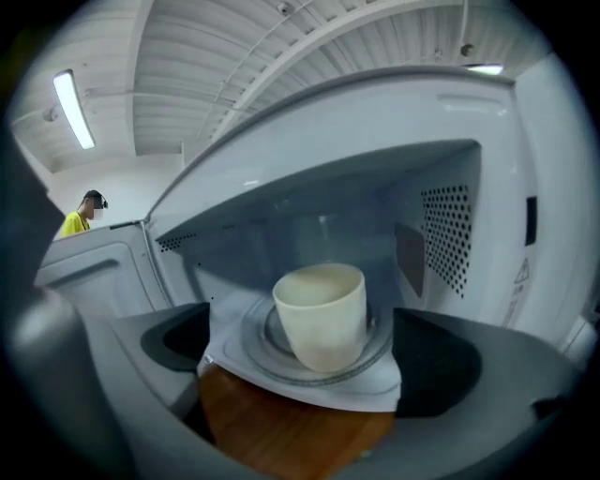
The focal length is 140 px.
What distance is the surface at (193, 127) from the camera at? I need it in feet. About 5.5 ft.
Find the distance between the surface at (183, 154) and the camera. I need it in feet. About 6.1 ft.
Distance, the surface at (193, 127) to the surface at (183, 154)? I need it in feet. About 1.7 ft.
